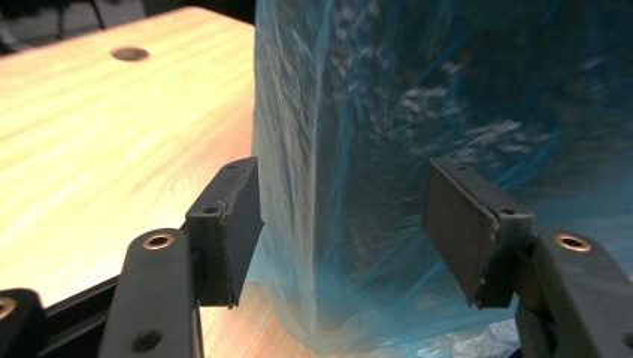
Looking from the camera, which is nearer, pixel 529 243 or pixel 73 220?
pixel 529 243

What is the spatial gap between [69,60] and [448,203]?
52.3 cm

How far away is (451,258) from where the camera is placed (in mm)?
88

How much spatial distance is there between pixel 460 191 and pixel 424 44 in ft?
0.18

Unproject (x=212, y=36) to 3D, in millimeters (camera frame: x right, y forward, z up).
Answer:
(-183, 567, 251)

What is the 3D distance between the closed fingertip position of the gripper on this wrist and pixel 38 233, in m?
0.26

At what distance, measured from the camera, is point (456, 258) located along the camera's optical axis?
0.09m

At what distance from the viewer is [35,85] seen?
1.223ft

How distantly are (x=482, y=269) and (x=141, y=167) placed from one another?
0.32m

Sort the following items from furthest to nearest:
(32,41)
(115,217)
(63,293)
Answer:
(32,41)
(115,217)
(63,293)

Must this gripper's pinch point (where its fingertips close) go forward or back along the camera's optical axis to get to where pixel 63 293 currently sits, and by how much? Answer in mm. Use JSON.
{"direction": "forward", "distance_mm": 102}

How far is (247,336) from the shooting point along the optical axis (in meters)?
0.22

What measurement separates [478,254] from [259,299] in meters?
0.20

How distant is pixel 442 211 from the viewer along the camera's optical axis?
9.4 centimetres

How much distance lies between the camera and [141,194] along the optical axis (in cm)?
28.7

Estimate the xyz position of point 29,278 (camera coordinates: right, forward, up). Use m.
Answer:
(-0.195, 0.218, -0.067)

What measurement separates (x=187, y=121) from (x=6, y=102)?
0.18m

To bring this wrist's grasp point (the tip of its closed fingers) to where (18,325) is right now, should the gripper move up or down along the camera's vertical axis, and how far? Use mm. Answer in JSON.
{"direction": "down", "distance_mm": 16}

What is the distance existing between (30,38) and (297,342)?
218.9 centimetres

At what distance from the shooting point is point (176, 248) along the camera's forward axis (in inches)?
2.67

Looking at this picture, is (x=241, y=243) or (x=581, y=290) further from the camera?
(x=241, y=243)

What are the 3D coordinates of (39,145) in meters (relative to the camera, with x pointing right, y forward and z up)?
(-0.265, 0.307, 0.032)

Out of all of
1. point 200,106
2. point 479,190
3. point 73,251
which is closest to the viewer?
point 479,190

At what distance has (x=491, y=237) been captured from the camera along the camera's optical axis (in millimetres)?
71

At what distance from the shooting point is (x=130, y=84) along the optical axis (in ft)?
1.35

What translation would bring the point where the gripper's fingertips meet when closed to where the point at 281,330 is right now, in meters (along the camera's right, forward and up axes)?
(-0.034, 0.112, -0.098)
